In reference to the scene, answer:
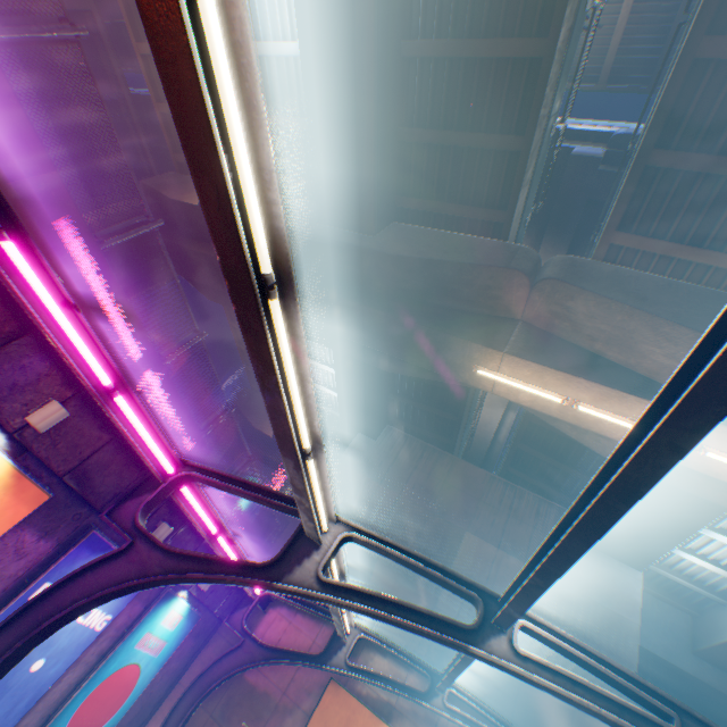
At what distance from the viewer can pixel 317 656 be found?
10.5 metres

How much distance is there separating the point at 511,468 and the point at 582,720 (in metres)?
7.87

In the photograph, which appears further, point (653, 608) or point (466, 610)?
point (653, 608)

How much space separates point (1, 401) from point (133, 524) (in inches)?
106

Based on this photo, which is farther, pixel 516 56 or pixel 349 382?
pixel 349 382

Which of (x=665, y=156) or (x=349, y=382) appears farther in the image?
(x=349, y=382)

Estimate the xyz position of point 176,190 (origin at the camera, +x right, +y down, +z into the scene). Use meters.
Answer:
(-7.36, -6.82, 14.31)

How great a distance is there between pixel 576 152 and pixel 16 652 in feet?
86.7

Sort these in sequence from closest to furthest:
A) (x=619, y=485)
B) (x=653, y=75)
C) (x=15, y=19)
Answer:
(x=619, y=485) → (x=15, y=19) → (x=653, y=75)

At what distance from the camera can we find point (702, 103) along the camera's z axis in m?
7.11

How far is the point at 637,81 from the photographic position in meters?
17.8

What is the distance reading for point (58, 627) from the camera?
5.21m

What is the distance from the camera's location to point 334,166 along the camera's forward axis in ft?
33.1

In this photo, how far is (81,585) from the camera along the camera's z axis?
18.0 ft

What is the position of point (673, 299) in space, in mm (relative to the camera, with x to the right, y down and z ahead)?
(6796, -1409, 7980)

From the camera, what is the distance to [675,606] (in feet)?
49.8

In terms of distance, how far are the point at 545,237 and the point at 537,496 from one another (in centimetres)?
1536

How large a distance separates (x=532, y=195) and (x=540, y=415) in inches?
263

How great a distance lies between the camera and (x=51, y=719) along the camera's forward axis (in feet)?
24.6

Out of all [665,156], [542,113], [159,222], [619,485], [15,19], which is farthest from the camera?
[542,113]

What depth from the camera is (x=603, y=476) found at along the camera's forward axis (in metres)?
2.81

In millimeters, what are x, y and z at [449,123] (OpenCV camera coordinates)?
(2243, -6284, 9508)

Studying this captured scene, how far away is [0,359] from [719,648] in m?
22.5
